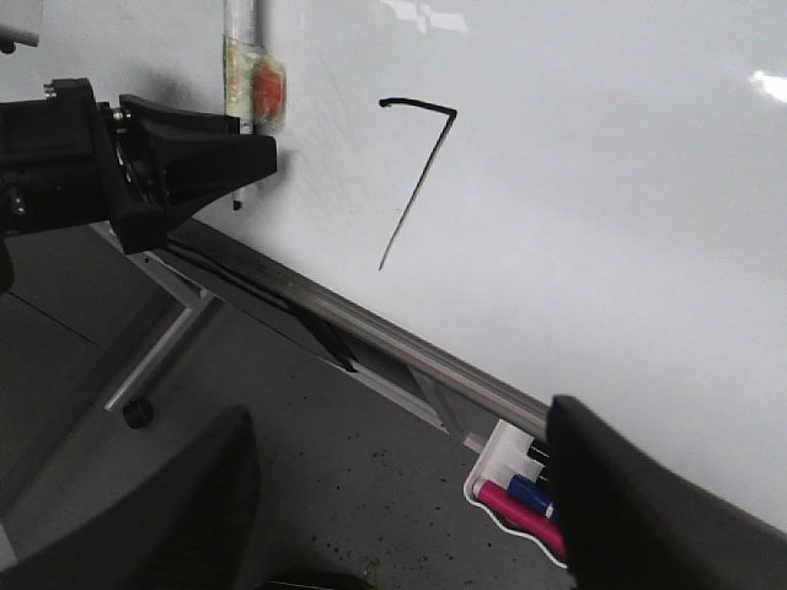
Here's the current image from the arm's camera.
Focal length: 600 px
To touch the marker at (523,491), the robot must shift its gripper 9 cm right, 22 cm down and 26 cm forward.
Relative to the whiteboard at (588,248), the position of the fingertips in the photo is lower.
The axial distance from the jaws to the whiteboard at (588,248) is 15 cm.
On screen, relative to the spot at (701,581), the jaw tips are higher.
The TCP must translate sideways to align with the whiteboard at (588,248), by 9 cm right.
